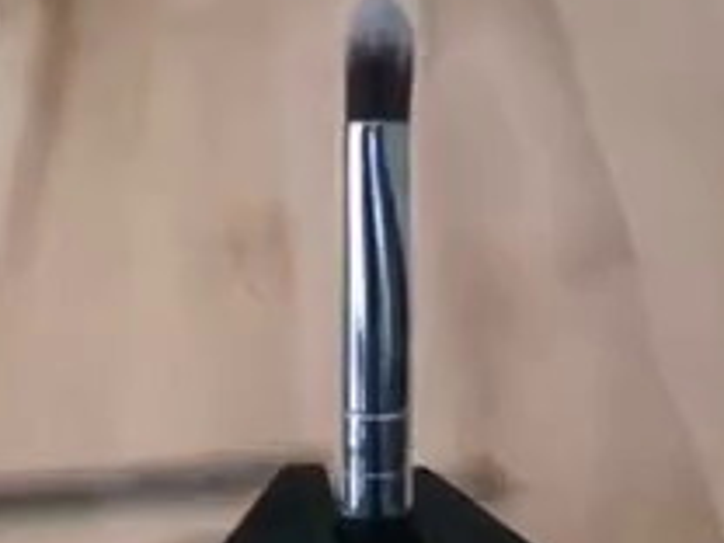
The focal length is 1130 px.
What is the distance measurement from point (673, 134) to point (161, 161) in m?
0.16

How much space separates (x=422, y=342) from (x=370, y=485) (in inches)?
7.79

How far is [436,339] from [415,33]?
0.14 meters

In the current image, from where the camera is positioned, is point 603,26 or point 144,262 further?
point 603,26

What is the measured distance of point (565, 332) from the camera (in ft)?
0.94

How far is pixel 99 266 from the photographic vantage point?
335 mm

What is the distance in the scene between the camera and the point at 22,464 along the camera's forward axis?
0.29m

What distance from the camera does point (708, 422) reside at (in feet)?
0.86

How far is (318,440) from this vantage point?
0.28 m

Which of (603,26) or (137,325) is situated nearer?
(137,325)

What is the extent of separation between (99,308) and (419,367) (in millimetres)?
98

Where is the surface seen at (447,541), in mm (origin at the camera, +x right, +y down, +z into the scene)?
(6, 21, 86)

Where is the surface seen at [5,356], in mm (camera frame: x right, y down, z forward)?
(-103, 25, 316)

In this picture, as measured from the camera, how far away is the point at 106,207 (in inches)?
13.96

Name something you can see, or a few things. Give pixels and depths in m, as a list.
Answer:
- makeup brush (374,217): 0.098 m
- silver ferrule (363,492): 0.095 m

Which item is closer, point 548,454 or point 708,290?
point 548,454

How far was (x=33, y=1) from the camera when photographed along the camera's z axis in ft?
1.50

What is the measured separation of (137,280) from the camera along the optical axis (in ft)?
1.08
